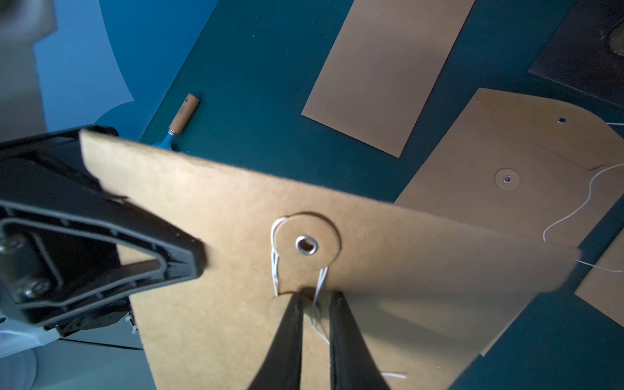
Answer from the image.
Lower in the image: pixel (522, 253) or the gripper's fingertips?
the gripper's fingertips
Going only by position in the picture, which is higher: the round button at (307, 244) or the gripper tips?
the round button at (307, 244)
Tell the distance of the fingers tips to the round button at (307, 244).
3.2 centimeters
